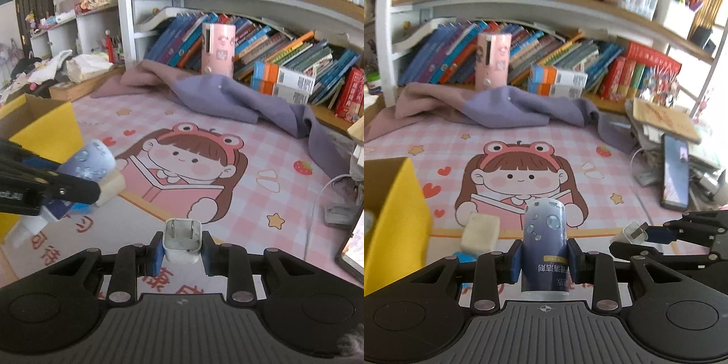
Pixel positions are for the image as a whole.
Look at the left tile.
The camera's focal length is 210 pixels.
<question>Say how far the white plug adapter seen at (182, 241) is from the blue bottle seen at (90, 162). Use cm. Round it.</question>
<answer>Straight line: 9 cm.</answer>
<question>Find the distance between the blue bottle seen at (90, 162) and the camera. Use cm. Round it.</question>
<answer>About 15 cm.</answer>
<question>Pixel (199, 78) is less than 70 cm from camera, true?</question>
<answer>Yep.</answer>
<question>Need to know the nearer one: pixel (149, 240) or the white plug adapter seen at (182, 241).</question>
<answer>Pretty sure it's the white plug adapter seen at (182, 241).</answer>
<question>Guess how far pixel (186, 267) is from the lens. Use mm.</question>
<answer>Somewhere near 209 mm.</answer>
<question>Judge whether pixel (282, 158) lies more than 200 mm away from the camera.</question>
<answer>Yep.</answer>
